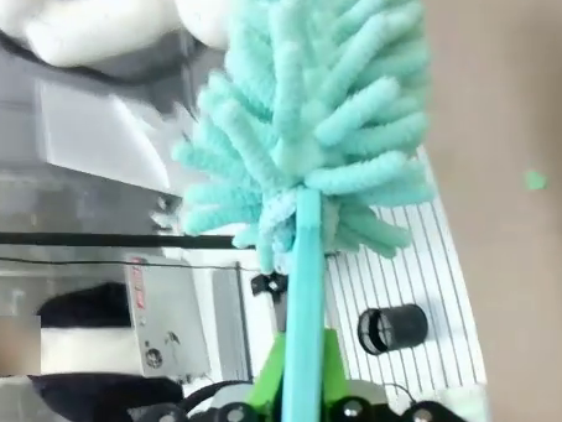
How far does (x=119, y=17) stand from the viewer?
638 millimetres

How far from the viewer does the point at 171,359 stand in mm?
1087

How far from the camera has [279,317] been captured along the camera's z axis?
93.1cm

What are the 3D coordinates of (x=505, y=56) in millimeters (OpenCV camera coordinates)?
(273, -193, 477)

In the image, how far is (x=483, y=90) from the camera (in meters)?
0.506

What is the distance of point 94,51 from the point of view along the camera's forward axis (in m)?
0.656

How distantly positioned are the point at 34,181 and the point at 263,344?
2208 millimetres

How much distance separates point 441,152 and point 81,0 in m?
0.601

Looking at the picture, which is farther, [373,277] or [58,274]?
[58,274]

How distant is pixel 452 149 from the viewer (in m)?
0.545

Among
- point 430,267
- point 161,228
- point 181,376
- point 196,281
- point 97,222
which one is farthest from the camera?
point 97,222

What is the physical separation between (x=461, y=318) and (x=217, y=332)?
63.9cm

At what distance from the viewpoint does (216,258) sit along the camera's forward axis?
3.697ft

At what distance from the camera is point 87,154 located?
0.815 meters

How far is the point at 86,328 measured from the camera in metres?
1.528

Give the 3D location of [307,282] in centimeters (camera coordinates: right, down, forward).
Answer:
(0.7, 1.9, 11.8)

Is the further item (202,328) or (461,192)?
(202,328)

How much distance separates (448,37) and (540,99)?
16.5 cm

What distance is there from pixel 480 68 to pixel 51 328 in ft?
5.191

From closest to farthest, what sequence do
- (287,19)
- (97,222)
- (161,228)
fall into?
1. (287,19)
2. (161,228)
3. (97,222)

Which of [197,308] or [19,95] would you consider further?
[19,95]

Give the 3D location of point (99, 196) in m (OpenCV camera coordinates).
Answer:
(-1.170, -0.107, 2.723)

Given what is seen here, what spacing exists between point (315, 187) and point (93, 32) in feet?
2.119
